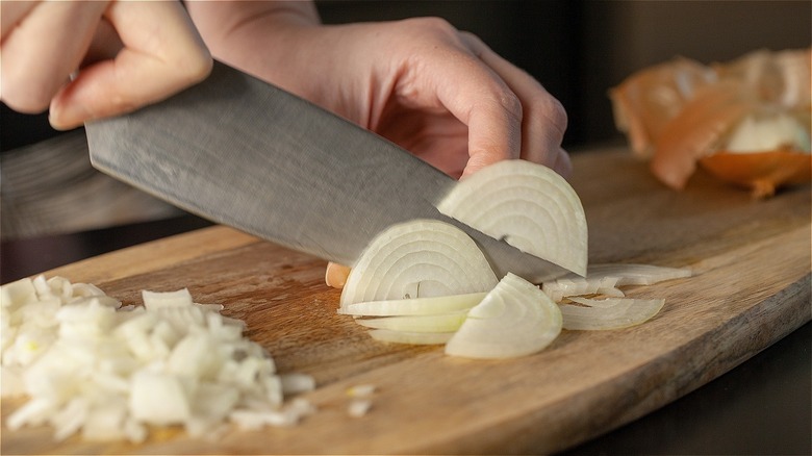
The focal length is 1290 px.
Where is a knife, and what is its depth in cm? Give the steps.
Position in the image: (281, 171)
Edges: (85, 125), (564, 271)
Span in pixels = sqrt((564 - 85)**2 + (271 - 125)**2) = 501 px
True span ~ 17.0 cm
Distance = focal length * true span / span in pixels = 1290 * 17.0 / 501 = 43.8 cm
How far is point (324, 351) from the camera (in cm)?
41.4
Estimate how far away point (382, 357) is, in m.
0.408
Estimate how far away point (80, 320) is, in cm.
39.5
